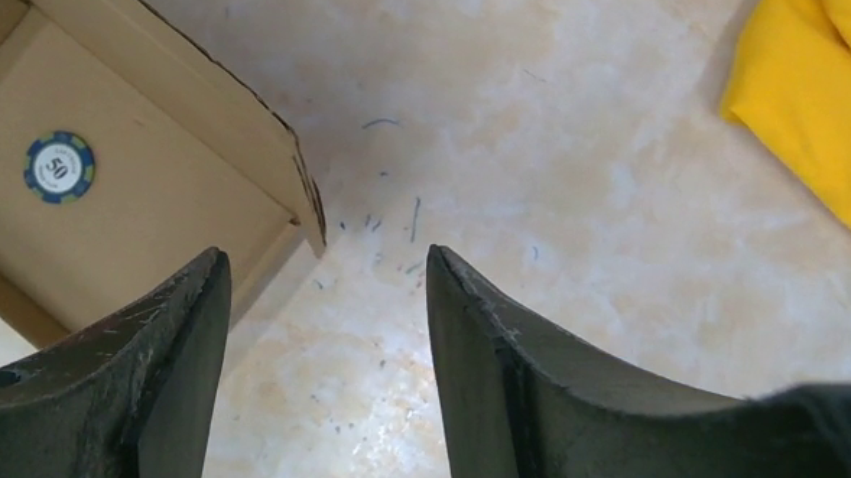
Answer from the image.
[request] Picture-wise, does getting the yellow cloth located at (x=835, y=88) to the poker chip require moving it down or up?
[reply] down
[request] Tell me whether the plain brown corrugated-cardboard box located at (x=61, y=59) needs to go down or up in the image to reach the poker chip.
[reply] down
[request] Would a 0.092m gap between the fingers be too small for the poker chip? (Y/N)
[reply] N
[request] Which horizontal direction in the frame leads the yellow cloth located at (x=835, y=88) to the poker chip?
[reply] left
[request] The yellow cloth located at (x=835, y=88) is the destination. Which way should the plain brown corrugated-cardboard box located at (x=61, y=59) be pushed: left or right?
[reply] right
